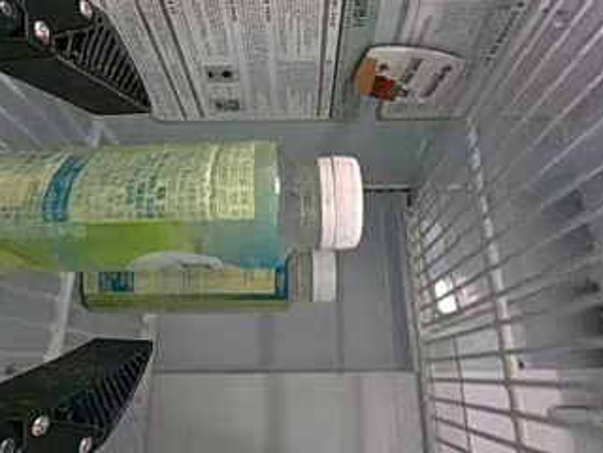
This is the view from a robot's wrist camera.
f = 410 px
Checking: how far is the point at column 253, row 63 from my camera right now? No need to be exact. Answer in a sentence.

It's about 27cm away.

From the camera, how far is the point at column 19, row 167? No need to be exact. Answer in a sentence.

It's about 16cm away.

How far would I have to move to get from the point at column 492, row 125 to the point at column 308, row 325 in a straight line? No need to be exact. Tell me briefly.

About 27cm.

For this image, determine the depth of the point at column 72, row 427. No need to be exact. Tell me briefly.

About 11cm.

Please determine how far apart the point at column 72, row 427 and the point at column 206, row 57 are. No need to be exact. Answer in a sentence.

It's about 23cm.

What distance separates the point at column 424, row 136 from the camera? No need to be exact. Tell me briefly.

35cm.

